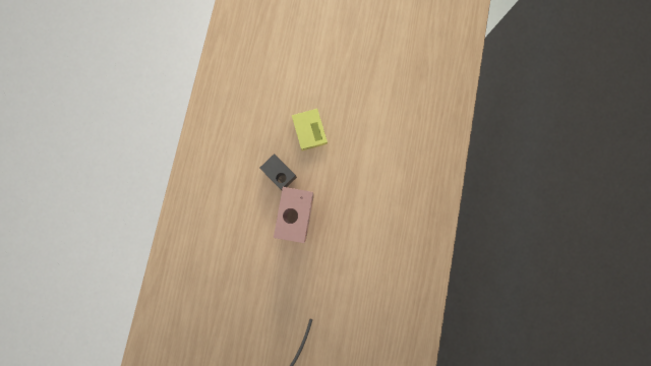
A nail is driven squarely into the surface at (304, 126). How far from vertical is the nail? 0 degrees.
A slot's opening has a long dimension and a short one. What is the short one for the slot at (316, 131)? 15mm.
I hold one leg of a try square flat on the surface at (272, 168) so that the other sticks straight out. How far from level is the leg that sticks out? 89 degrees.
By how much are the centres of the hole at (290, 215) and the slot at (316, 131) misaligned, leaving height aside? 178mm.
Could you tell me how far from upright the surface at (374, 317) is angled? 90 degrees.
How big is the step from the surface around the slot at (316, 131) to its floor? 15mm.
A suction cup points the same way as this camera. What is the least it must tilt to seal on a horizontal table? 7 degrees.
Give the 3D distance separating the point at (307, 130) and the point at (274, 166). 102mm.
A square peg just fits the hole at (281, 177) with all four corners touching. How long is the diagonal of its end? 20mm.
